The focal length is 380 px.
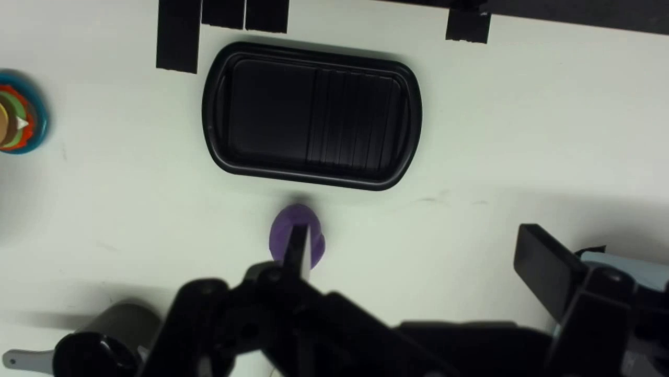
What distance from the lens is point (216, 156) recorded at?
0.479 m

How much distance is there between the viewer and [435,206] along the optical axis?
0.507 meters

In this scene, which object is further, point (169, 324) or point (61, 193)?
point (61, 193)

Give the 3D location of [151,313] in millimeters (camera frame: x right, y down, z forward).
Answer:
(-258, 174, 538)

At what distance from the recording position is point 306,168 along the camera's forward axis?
0.482 m

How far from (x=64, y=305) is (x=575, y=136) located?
730 millimetres

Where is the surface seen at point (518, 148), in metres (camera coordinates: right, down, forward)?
(0.234, -0.051, 0.490)

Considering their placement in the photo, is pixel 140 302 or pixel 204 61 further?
pixel 140 302

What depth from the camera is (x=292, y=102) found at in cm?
47.5

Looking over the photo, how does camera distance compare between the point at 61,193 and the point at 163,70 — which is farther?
the point at 61,193

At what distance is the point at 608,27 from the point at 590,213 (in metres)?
0.231

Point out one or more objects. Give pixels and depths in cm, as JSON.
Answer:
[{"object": "black tray", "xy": [261, 115], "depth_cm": 47.9}]

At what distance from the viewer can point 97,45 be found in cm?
47.0

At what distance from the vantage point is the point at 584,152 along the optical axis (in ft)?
1.608

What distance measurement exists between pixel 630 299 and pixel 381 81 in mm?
397

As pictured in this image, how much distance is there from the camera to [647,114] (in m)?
0.479

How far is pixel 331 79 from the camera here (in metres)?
0.467

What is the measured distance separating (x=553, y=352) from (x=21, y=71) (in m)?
0.617
